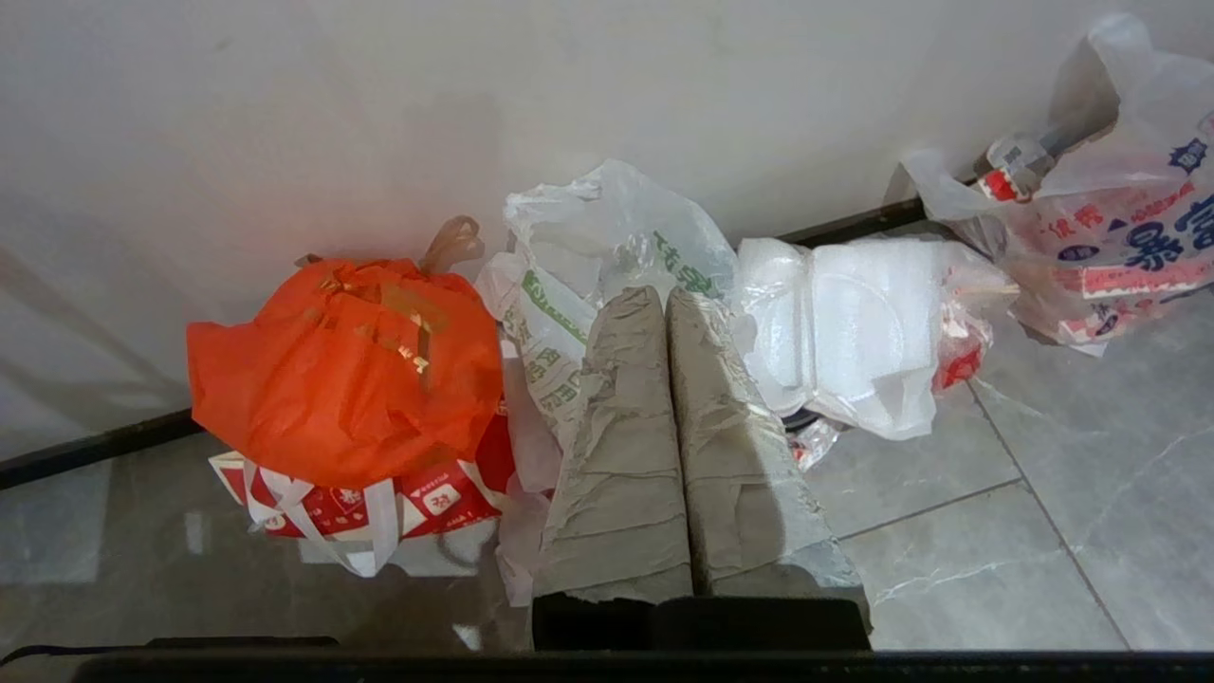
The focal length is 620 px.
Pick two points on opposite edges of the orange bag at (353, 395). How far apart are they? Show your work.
True size ≈ 19.9 cm
Edge pixels: (320, 259), (375, 481)
Size in pixels = √((375 - 320)² + (481 - 259)²) = 229 px
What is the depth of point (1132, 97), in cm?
63.8
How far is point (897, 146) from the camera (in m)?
0.702
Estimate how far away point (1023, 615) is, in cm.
63.8
